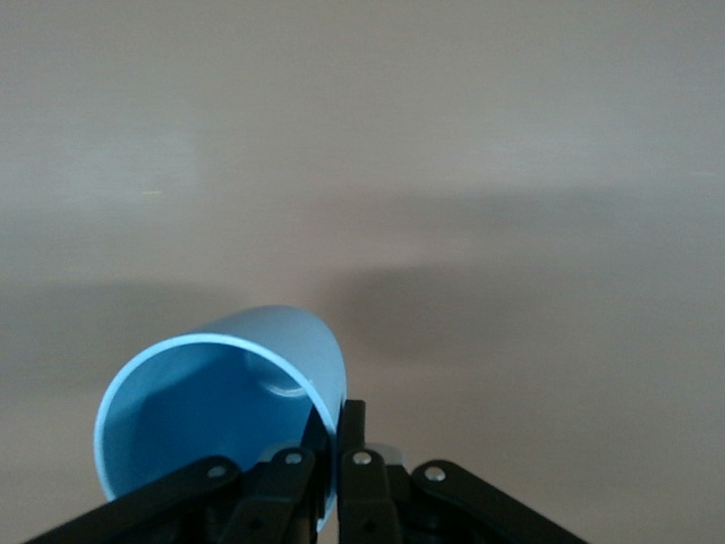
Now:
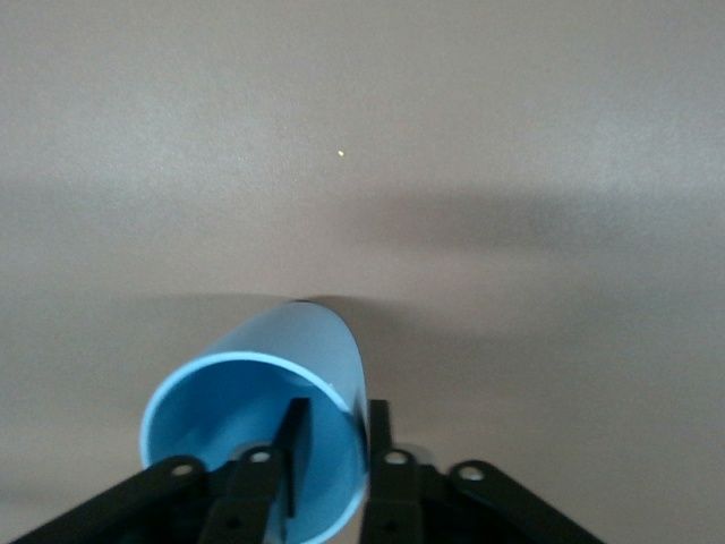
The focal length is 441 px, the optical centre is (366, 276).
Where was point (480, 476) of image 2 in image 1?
on the gripper
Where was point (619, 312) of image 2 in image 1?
[378, 293]
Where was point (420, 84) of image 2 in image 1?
[207, 139]
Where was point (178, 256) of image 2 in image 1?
[33, 277]
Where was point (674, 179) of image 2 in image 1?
[402, 196]
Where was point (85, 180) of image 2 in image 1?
out of view
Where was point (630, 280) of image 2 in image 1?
[383, 269]
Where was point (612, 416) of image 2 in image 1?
[387, 370]
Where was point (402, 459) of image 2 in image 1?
on the gripper
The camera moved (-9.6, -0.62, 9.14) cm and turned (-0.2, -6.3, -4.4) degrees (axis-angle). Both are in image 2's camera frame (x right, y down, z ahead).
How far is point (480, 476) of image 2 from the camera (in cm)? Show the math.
In image 1: it moves with the camera, so can't triangulate
Depth ≈ 10.8 cm
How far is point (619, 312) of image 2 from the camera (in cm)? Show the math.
In image 1: (378, 293)
Lens distortion: small
Corrected for the turn = (378, 293) rotated by (0.2, 6.3, 4.4) degrees = (426, 294)
Parallax in x = 426 - 619 = -193 px
Pixels from centre = 426 - 366 = 60 px
Depth = (focal length × move right - pixels from centre × move ahead) / parallax = (441 × (-9.6) - 60 × 9.14) / (-193) = (-4233.6 - 548.4) / (-193) = -4782 / (-193) = 24.8 cm
